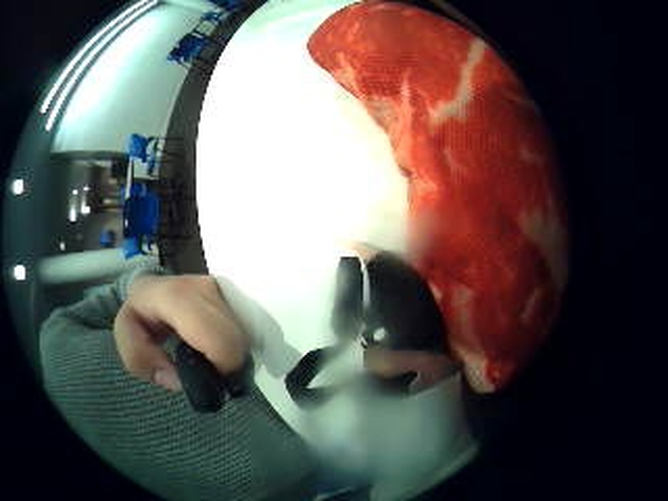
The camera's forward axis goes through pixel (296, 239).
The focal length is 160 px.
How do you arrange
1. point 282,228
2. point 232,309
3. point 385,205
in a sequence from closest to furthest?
point 385,205 < point 282,228 < point 232,309

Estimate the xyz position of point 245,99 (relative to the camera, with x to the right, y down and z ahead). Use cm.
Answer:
(-3.4, -9.4, 8.2)

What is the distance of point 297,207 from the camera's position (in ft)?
0.23

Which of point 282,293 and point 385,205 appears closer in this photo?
point 385,205

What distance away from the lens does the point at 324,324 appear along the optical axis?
0.219ft

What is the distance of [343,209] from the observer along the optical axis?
0.06 meters

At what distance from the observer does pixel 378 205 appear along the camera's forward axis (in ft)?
0.17

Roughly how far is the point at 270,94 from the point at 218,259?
112 mm

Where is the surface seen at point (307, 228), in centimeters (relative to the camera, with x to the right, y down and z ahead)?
(0.5, -0.5, 6.8)

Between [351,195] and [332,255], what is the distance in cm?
2.4

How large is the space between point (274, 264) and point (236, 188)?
1.97 inches

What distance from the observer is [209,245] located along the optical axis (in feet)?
0.37

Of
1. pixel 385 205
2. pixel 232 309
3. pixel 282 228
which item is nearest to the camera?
pixel 385 205

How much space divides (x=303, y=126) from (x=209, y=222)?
9.0 cm

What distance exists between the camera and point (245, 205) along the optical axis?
88 millimetres

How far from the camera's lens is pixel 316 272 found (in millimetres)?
67

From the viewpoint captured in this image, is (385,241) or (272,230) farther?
(272,230)

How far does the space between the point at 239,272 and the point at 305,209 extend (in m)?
0.06

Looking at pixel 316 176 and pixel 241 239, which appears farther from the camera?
pixel 241 239

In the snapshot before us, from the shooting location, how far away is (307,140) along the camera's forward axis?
0.208 feet

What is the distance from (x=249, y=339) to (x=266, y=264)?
0.206 ft

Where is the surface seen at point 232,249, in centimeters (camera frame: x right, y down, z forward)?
(-4.0, 0.6, 9.7)

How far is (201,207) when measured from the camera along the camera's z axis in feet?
0.38
